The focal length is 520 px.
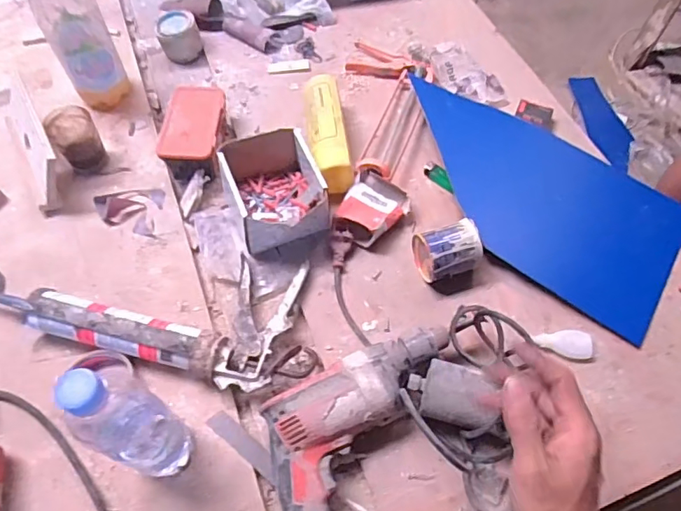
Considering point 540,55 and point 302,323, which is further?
point 540,55

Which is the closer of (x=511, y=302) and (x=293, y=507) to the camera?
(x=293, y=507)

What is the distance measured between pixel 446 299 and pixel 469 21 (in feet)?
1.91

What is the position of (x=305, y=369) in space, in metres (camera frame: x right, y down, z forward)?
(-0.043, 0.140, 0.641)

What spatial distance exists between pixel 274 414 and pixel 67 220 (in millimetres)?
428

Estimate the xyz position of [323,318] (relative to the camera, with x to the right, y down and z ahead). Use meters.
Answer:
(-0.021, 0.083, 0.678)

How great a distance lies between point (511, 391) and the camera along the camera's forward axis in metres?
0.39

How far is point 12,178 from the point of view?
2.532 feet

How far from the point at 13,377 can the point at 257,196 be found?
14.86 inches

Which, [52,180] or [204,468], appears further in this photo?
[52,180]

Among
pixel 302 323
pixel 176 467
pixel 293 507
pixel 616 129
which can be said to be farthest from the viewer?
pixel 616 129

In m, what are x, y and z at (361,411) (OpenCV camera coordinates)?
(0.023, 0.168, 0.556)

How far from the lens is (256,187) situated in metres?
0.76

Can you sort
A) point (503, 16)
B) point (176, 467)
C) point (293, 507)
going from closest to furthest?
point (293, 507) → point (176, 467) → point (503, 16)

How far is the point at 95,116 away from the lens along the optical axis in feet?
2.73

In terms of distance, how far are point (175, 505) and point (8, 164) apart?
55.2 centimetres

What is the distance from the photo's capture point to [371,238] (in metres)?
0.71

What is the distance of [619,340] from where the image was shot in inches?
25.46

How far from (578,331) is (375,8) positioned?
2.339 ft

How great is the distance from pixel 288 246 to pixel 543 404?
0.42 metres

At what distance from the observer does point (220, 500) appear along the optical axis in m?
0.58

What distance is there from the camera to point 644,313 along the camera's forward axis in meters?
0.68

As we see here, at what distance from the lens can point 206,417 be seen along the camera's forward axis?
62.1 centimetres
